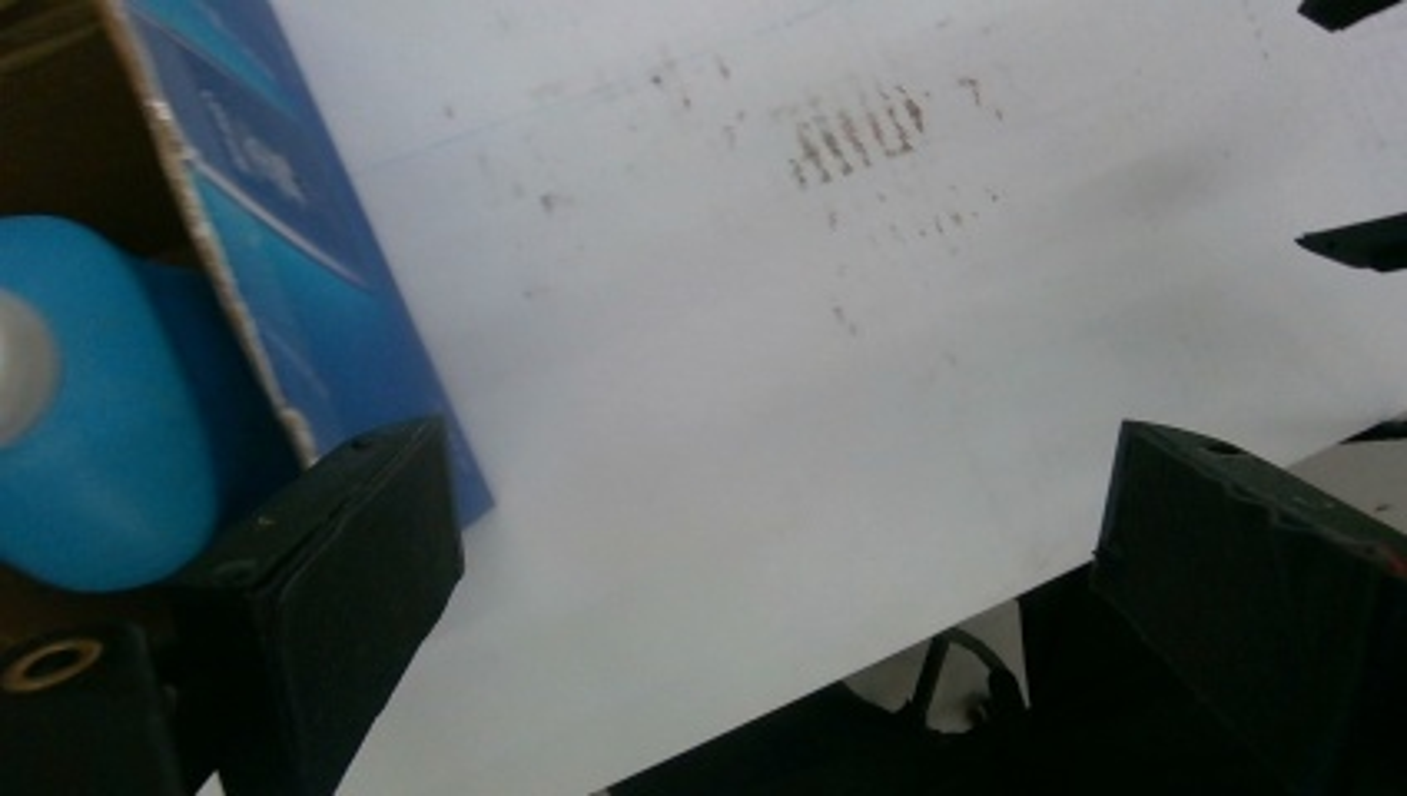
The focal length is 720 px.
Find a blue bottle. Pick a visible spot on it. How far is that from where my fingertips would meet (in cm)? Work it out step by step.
Where the fingertips would meet: pixel (769, 440), depth ~ 11.2 cm
Blue bottle: pixel (121, 482), depth ~ 14.7 cm
Forward = object depth - fingertip depth = 14.7 - 11.2 = 3.5 cm
Right of the fingertips ~ -13.0 cm
Down from the fingertips ~ 1.1 cm
Total distance = sqrt(forward**2 + right**2 + down**2) = sqrt(3.5**2 + (-13.0)**2 + 1.1**2) = 13.5 cm
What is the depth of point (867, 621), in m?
0.341
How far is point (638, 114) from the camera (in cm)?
32.5
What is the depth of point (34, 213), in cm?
22.1
